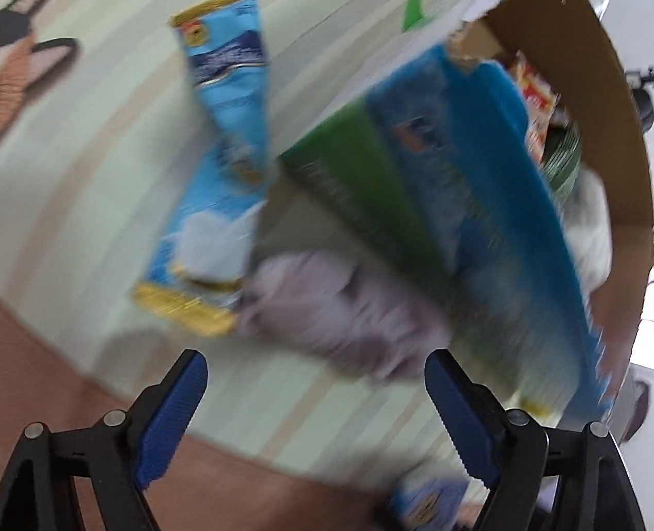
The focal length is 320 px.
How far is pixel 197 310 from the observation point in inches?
5.20

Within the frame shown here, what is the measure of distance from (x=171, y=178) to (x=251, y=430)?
0.476 ft

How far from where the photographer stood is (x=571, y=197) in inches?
9.32

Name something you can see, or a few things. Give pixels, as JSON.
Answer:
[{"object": "grey soft cloth", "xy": [339, 311]}, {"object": "cardboard box", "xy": [587, 69]}]

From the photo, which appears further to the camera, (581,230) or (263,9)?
(581,230)

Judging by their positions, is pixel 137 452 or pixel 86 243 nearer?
pixel 137 452

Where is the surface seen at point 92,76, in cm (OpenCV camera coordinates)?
(-12.2, -10.0, 11.0)

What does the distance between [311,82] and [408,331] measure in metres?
0.149

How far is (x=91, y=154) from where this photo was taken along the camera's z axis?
119mm

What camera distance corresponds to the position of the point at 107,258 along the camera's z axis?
13.0 cm

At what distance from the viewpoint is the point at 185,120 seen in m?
0.138

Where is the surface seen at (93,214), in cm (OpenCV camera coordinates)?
(-11.4, -2.5, 12.4)

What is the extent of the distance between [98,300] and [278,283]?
94 mm

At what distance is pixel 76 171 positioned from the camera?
0.116 metres

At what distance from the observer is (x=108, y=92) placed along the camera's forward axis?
0.116m

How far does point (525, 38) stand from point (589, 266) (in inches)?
8.76

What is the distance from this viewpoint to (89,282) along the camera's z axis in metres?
0.126
